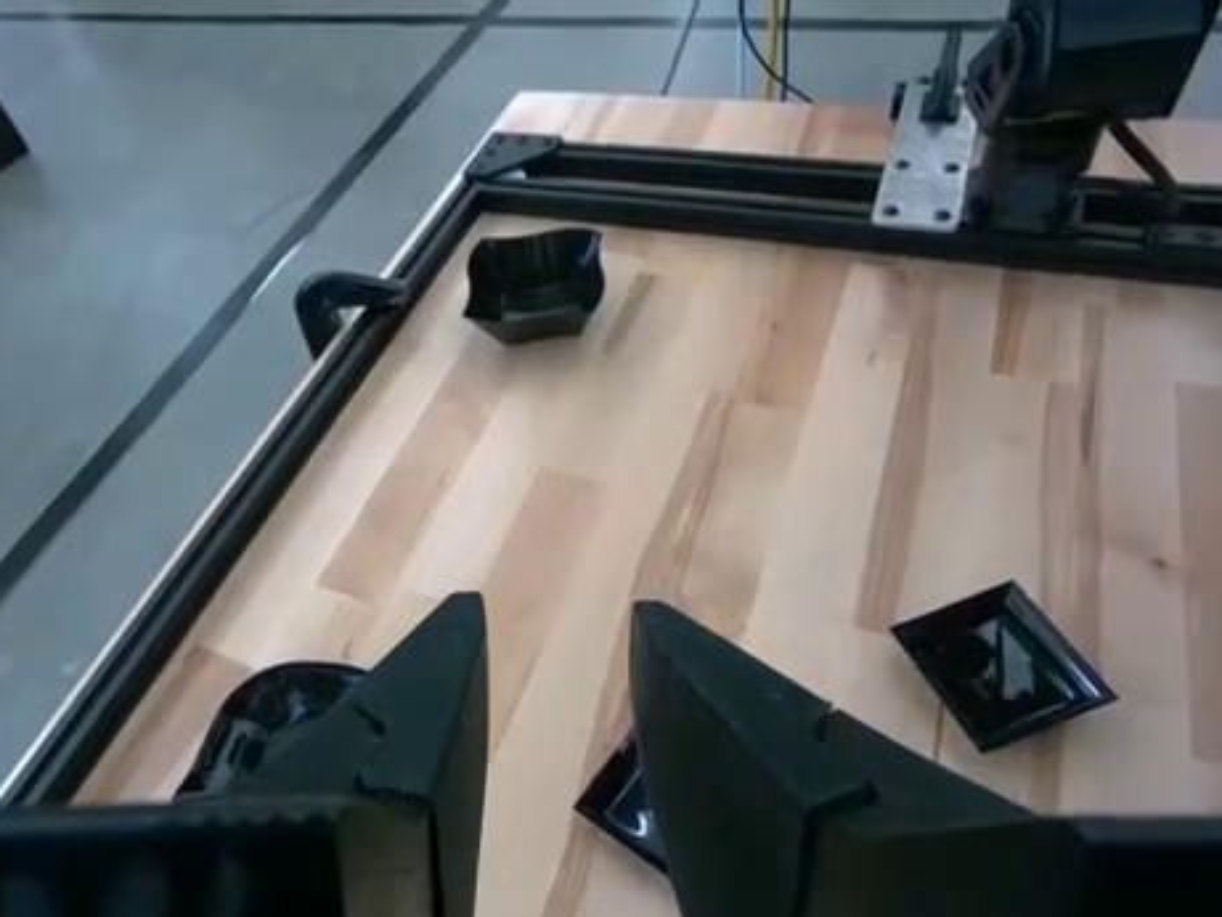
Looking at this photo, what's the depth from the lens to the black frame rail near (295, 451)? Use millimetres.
522 mm
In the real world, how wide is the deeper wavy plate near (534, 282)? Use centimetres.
8.6 cm
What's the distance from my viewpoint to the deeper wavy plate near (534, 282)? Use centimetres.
56.7 cm
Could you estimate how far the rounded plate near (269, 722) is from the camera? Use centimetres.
39.3 cm
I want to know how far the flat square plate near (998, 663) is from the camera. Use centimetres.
36.4 cm
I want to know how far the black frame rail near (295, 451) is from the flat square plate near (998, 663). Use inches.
15.1 in
